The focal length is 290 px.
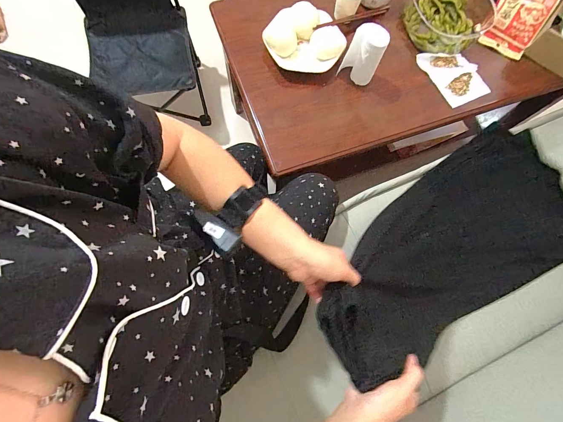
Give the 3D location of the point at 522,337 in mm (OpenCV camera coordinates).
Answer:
(547, 286, 650)

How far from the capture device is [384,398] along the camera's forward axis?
14.29 inches

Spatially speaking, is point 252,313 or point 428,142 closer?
point 252,313

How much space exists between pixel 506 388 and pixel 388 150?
0.71m

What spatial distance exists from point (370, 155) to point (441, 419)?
28.97 inches

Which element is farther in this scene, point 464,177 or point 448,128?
point 448,128

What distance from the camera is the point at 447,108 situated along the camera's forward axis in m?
0.71

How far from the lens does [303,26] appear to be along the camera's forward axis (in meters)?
0.70

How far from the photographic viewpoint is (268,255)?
371 mm

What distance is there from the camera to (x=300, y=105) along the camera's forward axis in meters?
0.70

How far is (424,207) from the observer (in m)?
0.68

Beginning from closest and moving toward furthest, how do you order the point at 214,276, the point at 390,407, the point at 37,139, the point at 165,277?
the point at 37,139 < the point at 165,277 < the point at 390,407 < the point at 214,276

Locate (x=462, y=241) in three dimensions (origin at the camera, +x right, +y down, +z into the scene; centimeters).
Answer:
(41.4, 7.1, 65.6)

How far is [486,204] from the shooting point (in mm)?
685

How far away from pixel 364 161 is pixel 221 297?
0.72 m

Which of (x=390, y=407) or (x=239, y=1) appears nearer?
(x=390, y=407)

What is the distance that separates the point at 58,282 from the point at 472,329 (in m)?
0.74

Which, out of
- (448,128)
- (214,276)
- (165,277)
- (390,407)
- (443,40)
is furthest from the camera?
(448,128)

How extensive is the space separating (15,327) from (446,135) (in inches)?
46.40

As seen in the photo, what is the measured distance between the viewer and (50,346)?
0.14 metres

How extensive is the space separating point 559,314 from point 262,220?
76.9 cm

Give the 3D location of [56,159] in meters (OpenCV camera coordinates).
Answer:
(-0.150, -0.034, 0.196)

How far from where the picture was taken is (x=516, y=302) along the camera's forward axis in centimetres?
65.2
